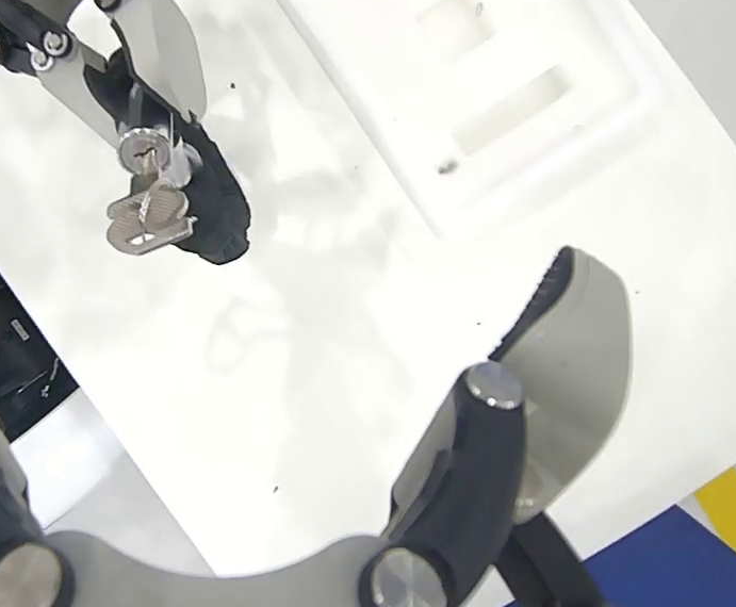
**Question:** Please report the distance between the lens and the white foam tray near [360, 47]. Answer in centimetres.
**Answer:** 40.5 cm from the camera.

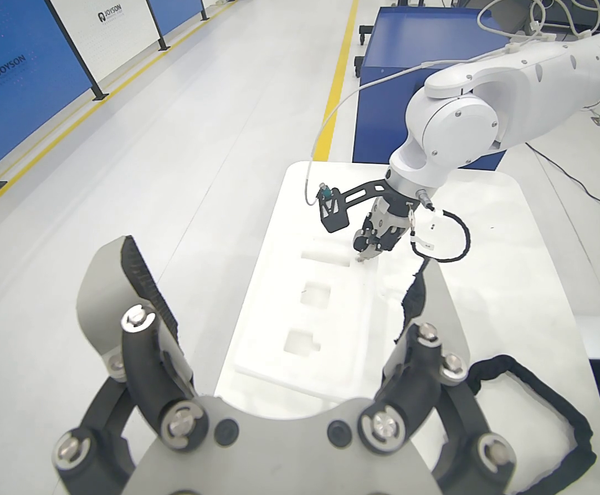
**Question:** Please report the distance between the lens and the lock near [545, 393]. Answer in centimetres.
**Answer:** 37.7 cm from the camera.

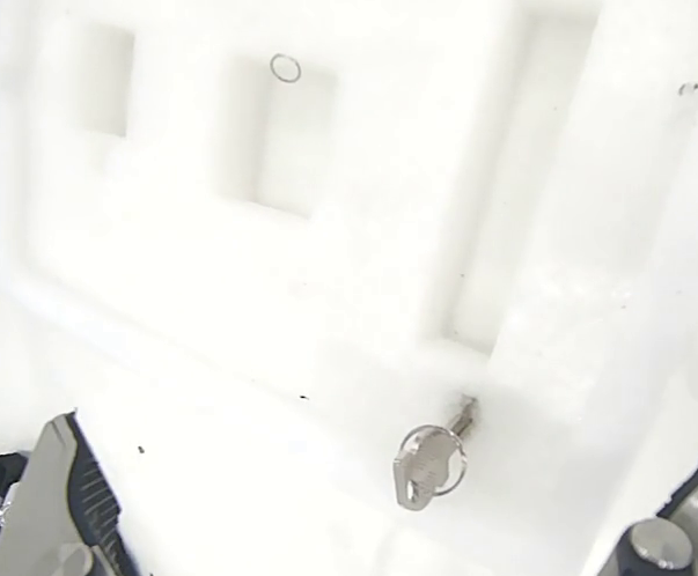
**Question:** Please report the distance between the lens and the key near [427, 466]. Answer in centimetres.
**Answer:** 15.6 cm from the camera.

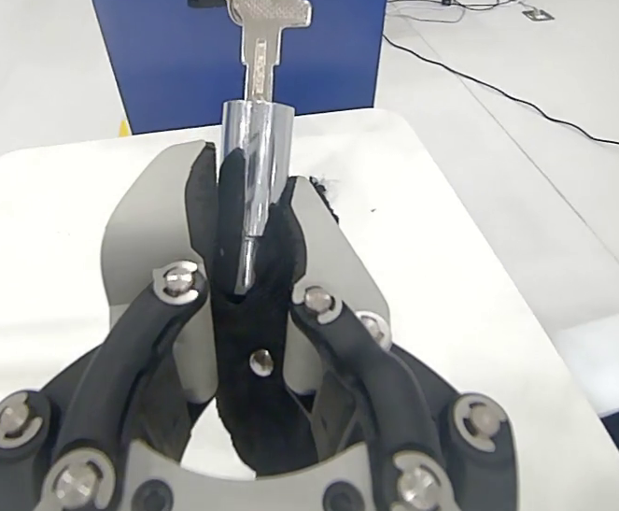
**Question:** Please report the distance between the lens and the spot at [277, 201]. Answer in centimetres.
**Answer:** 11.4 cm from the camera.

